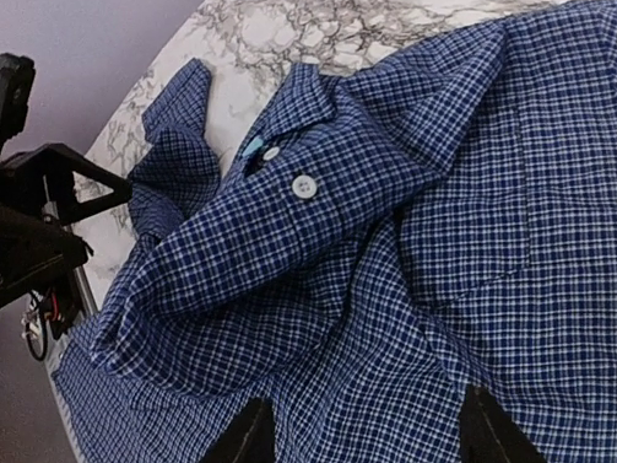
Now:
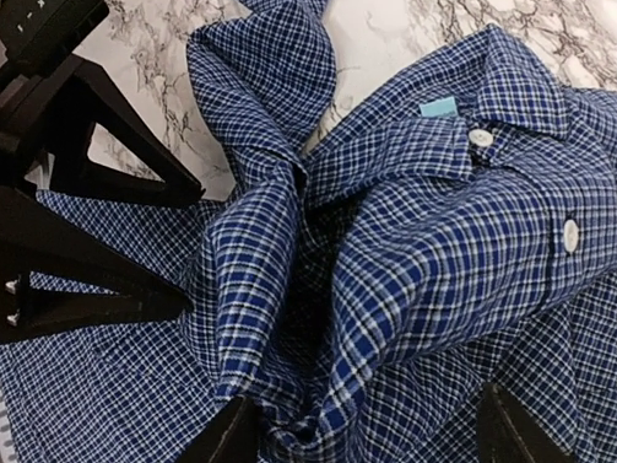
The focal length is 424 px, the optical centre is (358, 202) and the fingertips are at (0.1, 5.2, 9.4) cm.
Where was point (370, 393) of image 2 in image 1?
[194, 338]
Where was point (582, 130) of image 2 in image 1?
[341, 103]
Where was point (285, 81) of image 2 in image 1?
[186, 182]
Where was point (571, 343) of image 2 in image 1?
[408, 265]
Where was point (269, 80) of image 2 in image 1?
[177, 186]
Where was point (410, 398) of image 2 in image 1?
[248, 343]
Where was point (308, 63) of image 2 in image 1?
[194, 163]
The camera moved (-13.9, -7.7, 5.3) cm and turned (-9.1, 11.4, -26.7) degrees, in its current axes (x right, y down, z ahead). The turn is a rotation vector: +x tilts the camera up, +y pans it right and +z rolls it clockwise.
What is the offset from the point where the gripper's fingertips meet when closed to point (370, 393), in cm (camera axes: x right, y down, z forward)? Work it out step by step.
Match in image 1: (194, 338)
Lens distortion: too large to triangulate
Estimated depth: about 13.4 cm
Right of the camera: about 0.4 cm
Down from the camera: about 6.5 cm
Offset = (right, down, depth) - fingertips = (0.4, 6.5, 13.4) - (0.1, 5.2, 9.4) = (0.3, 1.3, 4.0) cm
Is that point where the fingertips would close? no
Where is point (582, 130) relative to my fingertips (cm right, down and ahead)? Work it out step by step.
Match in image 1: (341, 103)
Lens distortion: too large to triangulate
Estimated depth: about 19.9 cm
Right of the camera: about 11.8 cm
Down from the camera: about -3.7 cm
Offset = (right, down, depth) - fingertips = (11.8, -3.7, 19.9) - (0.1, 5.2, 9.4) = (11.7, -8.9, 10.5) cm
Is that point where the fingertips would close? no
